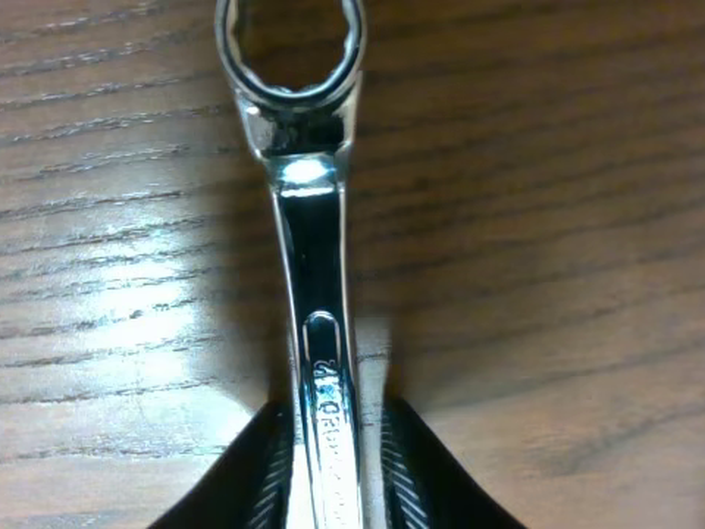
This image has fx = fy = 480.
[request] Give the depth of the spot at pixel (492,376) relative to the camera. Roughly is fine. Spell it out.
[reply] four inches
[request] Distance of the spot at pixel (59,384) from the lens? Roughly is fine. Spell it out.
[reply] three inches
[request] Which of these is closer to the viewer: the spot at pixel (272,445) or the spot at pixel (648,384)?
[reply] the spot at pixel (272,445)
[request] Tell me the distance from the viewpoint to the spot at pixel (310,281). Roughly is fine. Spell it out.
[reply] three inches
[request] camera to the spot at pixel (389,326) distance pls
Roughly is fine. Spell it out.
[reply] three inches
